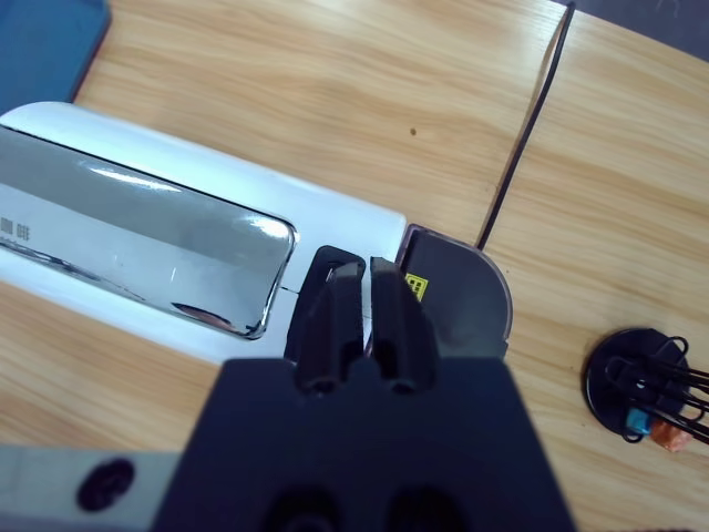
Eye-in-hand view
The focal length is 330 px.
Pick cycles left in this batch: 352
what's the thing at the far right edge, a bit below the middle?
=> a black wire rack or holder on a round base
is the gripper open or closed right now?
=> The gripper looks closed or very nearly closed.
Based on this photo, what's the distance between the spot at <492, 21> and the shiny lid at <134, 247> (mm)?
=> 409 mm.
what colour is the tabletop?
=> light wood brown
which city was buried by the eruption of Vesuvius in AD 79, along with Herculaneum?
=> Pompeii
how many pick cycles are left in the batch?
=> There are 352 pick cycles left in the batch.
